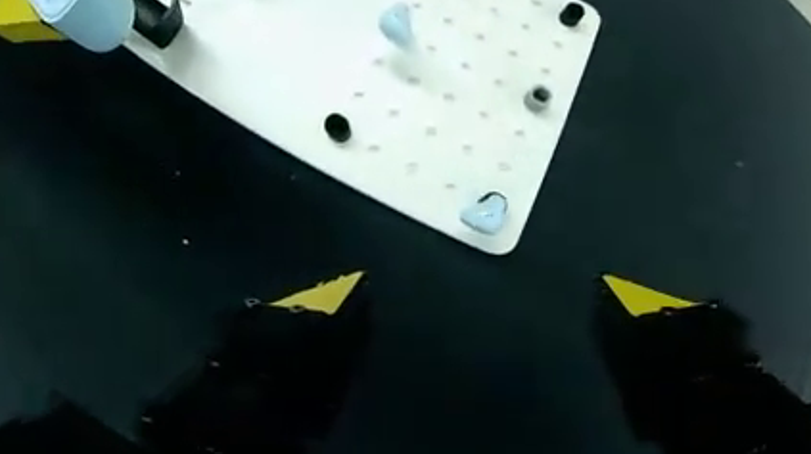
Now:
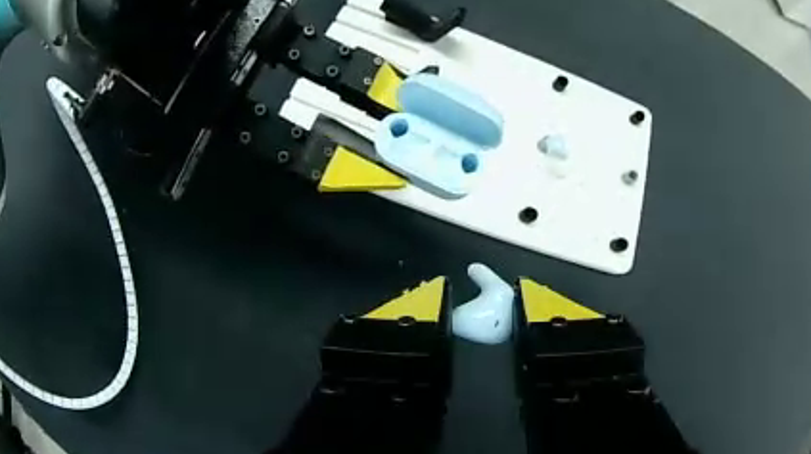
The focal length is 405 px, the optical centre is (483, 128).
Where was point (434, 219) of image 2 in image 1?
[222, 120]
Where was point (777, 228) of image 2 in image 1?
[783, 221]
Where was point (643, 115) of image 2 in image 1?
[582, 13]
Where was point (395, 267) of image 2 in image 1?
[168, 178]
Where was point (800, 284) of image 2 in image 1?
[804, 306]
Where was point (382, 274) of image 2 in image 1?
[154, 185]
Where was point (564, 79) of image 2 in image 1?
out of view
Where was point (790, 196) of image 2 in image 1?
[807, 178]
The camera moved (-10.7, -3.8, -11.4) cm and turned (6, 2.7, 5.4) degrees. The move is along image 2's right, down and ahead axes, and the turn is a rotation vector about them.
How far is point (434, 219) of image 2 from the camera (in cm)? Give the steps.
Same point in image 1: (222, 120)
Lens distortion: too large to triangulate
Depth: about 28.5 cm
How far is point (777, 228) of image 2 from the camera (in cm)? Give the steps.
Same point in image 1: (783, 221)
Lens distortion: too large to triangulate
Depth: about 36.7 cm
